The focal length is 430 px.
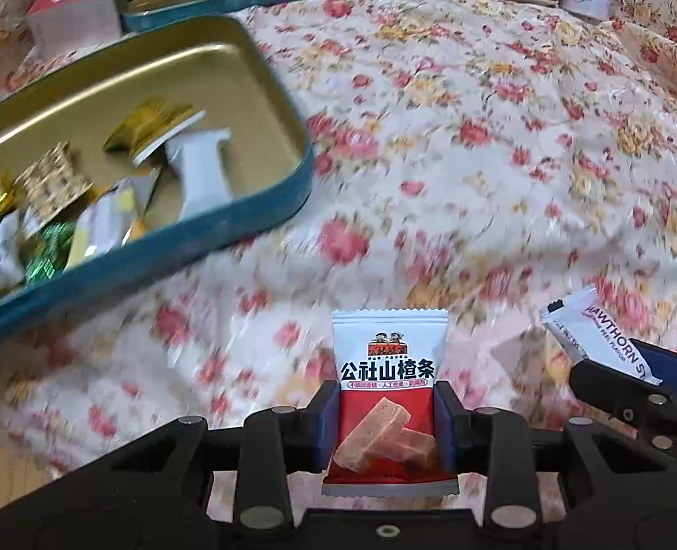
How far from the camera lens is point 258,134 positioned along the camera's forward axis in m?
0.263

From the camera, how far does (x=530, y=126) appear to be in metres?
0.279

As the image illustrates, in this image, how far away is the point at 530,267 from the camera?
238 mm

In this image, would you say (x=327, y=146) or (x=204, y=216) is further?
(x=327, y=146)

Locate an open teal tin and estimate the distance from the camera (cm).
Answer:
(270, 217), 21.5 cm

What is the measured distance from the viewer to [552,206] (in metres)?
0.237

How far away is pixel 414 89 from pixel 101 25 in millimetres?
316

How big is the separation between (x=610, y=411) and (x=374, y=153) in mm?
197

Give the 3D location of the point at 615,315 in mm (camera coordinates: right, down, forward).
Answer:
(180, 25, 235)

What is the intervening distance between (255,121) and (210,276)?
11.5 cm

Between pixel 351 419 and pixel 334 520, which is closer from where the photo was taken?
pixel 334 520

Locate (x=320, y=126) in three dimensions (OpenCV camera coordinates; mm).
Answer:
(-13, -96, 266)

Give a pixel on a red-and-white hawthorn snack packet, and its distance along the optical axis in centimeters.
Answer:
[390,376], 15.4 centimeters

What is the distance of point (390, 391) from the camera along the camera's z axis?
0.151m

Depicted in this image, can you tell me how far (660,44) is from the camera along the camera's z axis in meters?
0.315

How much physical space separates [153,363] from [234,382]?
50 millimetres

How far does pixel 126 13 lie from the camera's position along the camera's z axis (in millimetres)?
323

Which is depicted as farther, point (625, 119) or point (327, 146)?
point (625, 119)

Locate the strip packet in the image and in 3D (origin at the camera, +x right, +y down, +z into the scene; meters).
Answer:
[594,333], at (0.116, 0.026, 0.169)

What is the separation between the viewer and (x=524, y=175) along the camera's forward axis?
25.3cm
